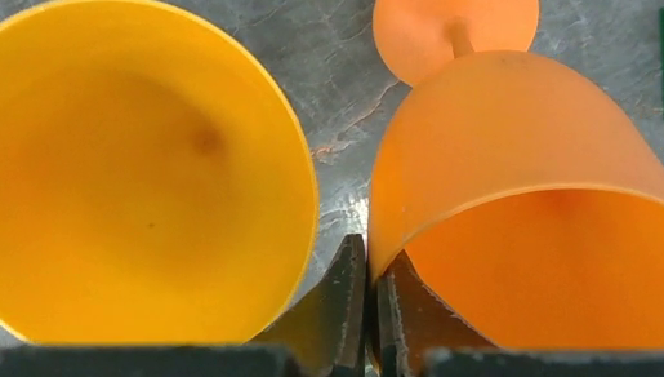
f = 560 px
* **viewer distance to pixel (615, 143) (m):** 0.111
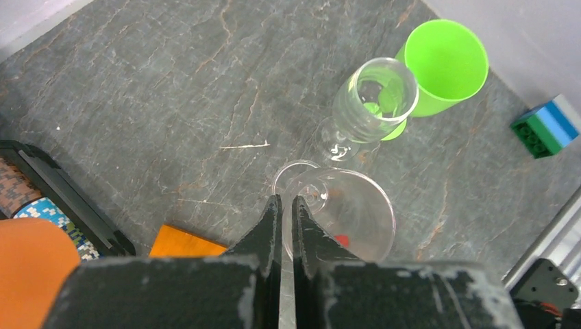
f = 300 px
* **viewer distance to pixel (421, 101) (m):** 0.283
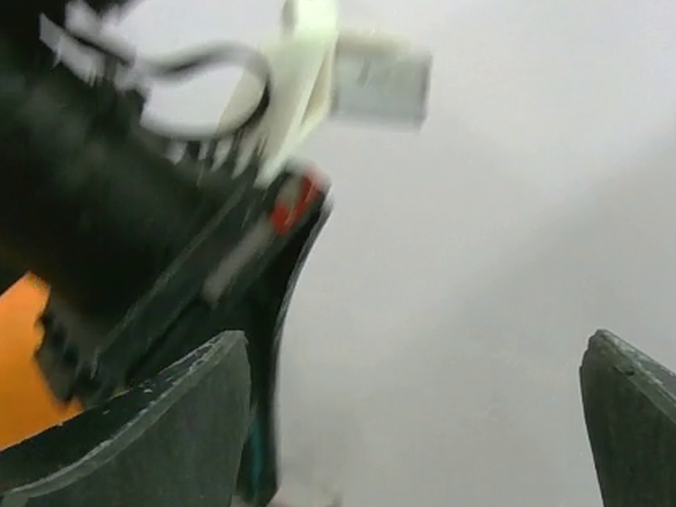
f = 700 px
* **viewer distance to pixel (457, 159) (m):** 0.679
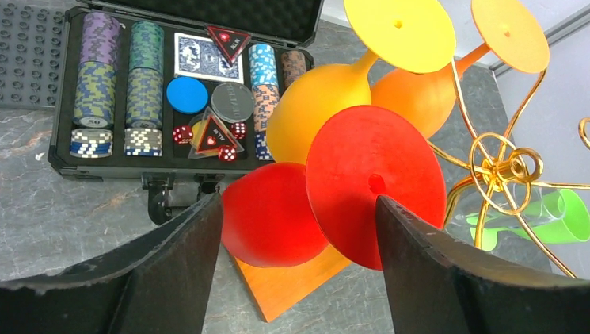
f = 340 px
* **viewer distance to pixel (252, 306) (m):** 0.439
